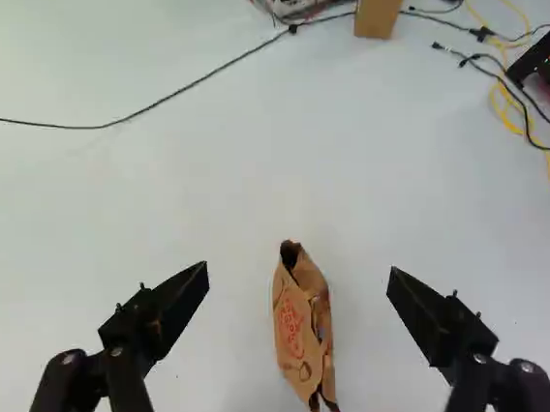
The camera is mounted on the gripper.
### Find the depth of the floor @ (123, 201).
100.8 centimetres

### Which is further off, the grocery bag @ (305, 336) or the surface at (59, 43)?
the surface at (59, 43)

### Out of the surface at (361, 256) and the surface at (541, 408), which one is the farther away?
the surface at (361, 256)

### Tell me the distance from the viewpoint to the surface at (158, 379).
76.4 centimetres

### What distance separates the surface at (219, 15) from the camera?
138.4 centimetres

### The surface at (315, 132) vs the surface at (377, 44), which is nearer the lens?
the surface at (315, 132)

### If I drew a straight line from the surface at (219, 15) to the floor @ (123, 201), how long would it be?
115.6 centimetres

